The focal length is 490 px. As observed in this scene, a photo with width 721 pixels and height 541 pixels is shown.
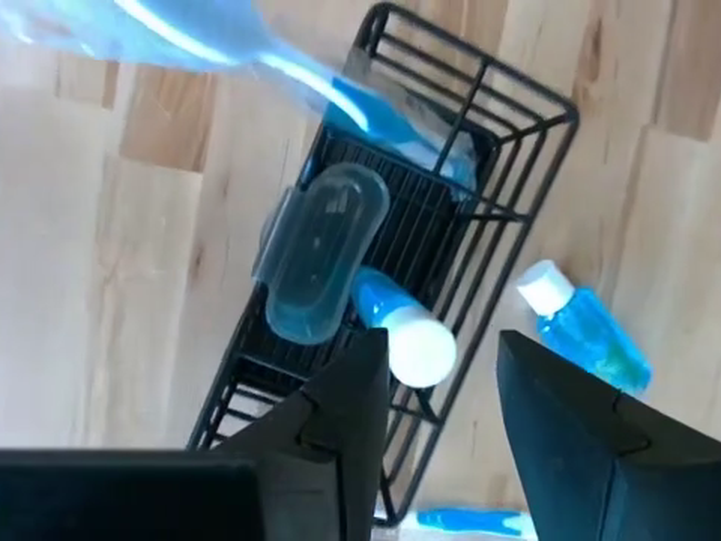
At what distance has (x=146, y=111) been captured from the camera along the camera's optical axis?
238 millimetres

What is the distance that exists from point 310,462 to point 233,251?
0.680ft

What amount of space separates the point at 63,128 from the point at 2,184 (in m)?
0.038

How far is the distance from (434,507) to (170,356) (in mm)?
166

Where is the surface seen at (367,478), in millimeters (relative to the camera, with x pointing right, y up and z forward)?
(1, -34, 79)

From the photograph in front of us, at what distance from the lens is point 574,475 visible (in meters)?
0.067

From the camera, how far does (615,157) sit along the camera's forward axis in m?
0.258

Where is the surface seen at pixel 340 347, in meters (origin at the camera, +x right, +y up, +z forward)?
(-0.010, -0.039, 0.249)

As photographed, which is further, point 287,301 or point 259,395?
point 259,395

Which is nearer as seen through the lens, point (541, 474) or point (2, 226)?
point (541, 474)

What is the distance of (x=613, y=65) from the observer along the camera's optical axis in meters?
0.253

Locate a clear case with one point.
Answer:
(316, 247)

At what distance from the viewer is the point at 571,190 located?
0.258m

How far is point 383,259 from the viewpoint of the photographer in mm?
250

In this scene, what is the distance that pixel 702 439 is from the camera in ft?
0.188

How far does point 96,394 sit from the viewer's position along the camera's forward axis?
9.83 inches

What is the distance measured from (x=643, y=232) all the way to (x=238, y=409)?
24.3 centimetres

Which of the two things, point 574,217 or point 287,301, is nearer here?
point 287,301
